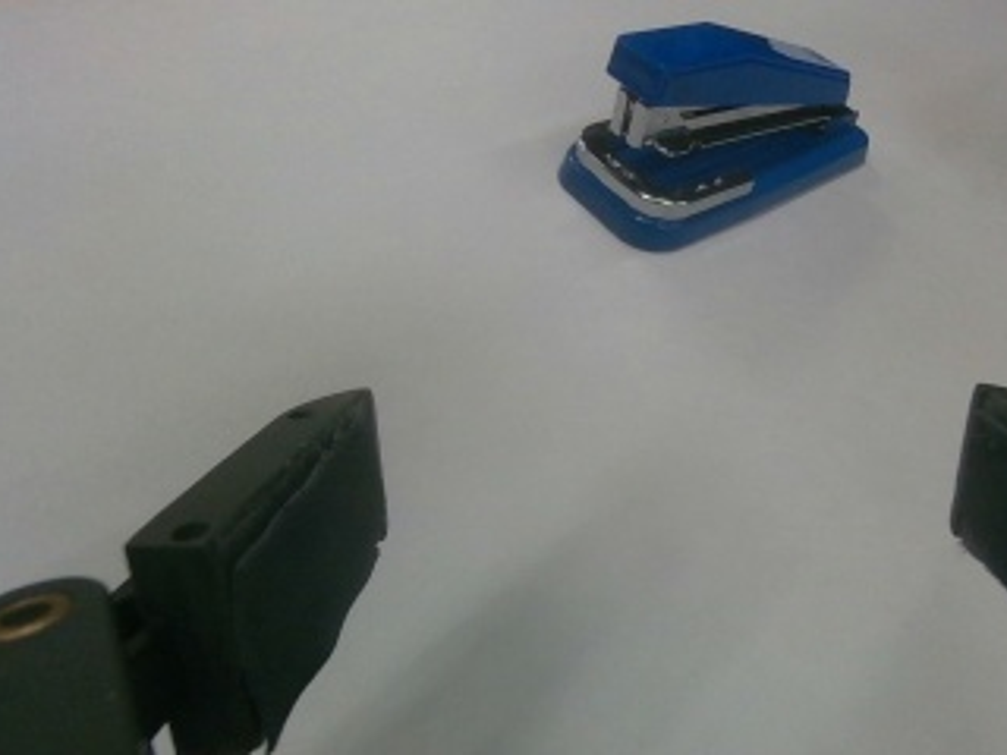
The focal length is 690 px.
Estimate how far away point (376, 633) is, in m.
0.138
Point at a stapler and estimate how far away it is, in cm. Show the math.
Pixel: (731, 133)
Endpoints: (562, 182), (828, 61)
Size in pixels = √((828 − 562)² + (182 − 61)²) = 292 px
Physical size ≈ 11.0 cm
Distance = focal length × physical size ÷ size in pixels = 690 × 11.0 ÷ 292 = 26.0 cm
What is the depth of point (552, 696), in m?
0.137
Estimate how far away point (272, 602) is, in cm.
6.8
